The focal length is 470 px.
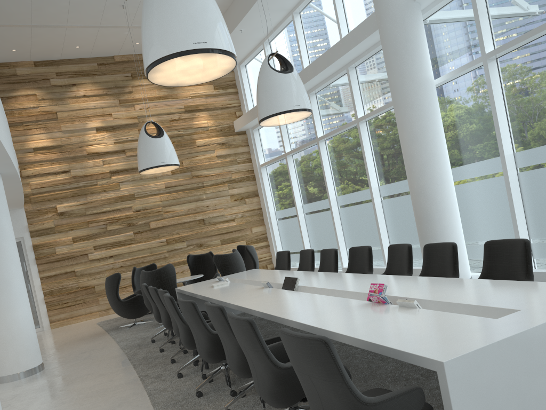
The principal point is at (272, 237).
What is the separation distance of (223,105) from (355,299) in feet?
35.0

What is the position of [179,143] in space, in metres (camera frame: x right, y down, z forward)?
(-2.59, -2.61, 13.14)

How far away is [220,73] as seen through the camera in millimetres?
4728

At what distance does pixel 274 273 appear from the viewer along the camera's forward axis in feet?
24.1

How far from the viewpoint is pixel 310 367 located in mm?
2328

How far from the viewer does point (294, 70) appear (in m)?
7.32

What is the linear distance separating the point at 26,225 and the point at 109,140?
117 inches

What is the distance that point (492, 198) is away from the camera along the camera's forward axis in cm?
704

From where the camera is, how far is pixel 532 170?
20.8 ft

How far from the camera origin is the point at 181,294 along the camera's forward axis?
8.23 metres

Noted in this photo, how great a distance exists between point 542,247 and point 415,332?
4.68 metres

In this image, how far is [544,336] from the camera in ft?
8.11

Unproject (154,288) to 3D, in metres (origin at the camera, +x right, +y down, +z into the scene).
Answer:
(-1.65, 0.71, 6.61)

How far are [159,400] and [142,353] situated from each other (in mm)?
2423

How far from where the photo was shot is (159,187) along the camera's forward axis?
42.3 ft

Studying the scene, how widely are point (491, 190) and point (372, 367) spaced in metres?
3.98

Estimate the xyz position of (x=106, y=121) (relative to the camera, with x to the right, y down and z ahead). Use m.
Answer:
(-4.39, -3.06, 12.45)

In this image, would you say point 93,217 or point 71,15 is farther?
point 93,217

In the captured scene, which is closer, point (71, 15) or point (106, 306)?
point (71, 15)

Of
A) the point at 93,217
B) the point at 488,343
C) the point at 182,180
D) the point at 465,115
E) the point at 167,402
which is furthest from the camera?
the point at 182,180

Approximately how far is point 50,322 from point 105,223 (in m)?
2.82

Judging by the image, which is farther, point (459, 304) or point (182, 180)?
point (182, 180)

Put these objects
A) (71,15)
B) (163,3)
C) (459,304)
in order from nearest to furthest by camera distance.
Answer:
(459,304) → (163,3) → (71,15)
